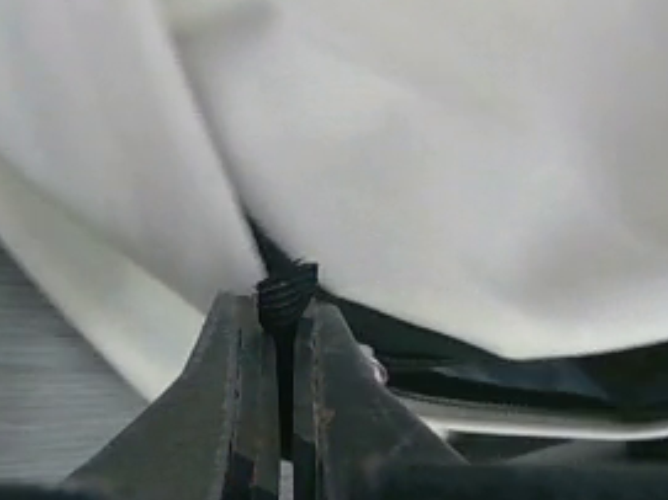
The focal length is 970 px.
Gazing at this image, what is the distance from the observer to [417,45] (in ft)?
0.80

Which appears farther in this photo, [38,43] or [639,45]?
[639,45]

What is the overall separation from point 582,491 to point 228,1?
193mm

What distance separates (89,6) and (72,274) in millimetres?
57

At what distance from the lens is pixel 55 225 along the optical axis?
20.1 cm

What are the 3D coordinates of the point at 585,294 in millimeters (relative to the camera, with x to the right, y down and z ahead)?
(54, 9, 212)

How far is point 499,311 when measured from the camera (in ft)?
0.67

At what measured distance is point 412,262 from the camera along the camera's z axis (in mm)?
210

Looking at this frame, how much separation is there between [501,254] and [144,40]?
91mm

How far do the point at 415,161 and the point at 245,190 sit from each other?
0.05 meters

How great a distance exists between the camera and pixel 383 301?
202mm

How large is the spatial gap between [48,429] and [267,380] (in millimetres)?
149

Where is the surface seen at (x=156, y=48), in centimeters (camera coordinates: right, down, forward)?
(-3.5, -4.0, 18.7)

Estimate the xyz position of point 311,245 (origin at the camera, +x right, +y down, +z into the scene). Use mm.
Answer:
(-5, -1, 200)

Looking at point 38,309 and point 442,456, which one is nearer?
point 442,456

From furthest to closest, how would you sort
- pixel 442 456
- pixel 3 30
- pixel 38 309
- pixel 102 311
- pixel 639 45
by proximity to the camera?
pixel 639 45, pixel 38 309, pixel 102 311, pixel 3 30, pixel 442 456

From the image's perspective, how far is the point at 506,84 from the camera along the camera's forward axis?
255mm

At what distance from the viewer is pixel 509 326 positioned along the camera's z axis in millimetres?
202

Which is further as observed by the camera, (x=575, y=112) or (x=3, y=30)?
(x=575, y=112)

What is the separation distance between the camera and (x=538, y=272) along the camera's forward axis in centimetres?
21.6

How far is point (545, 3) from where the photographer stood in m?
0.27

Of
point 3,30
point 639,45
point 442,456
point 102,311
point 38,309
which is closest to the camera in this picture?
point 442,456
